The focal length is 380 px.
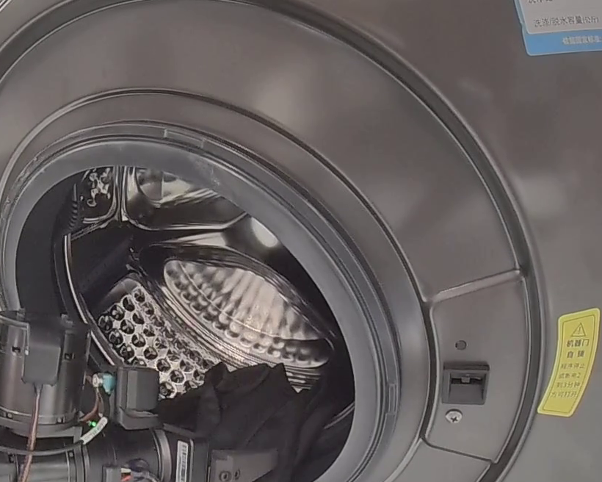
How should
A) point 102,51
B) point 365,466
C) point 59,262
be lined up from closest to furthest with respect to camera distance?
point 102,51, point 365,466, point 59,262

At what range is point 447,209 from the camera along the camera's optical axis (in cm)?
16.4

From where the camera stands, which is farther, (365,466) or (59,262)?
(59,262)

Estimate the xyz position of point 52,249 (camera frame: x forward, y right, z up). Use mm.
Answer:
(291, -217, -2)

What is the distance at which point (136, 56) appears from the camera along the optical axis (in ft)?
0.551

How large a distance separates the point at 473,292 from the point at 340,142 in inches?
3.38

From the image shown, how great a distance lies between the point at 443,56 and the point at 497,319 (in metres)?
0.109

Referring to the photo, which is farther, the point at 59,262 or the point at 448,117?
the point at 59,262

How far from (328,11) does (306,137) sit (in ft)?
0.170

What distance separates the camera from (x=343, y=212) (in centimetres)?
18.1

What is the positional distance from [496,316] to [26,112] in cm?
28.1

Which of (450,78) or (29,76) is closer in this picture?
(450,78)

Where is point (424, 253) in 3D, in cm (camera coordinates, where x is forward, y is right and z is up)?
(17.5, 5.5, -0.4)

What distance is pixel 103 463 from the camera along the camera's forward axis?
0.173 m

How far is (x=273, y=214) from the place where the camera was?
7.26 inches

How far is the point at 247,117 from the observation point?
0.172m

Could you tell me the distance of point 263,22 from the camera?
15.1 centimetres

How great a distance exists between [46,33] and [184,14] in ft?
0.286

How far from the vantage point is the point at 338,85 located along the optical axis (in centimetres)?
15.6

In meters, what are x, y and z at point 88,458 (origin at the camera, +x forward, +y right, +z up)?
(0.167, -0.111, -0.122)

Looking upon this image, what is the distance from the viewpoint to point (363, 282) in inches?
7.40

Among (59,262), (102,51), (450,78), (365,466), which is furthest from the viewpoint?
(59,262)

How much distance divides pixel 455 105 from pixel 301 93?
0.196 ft
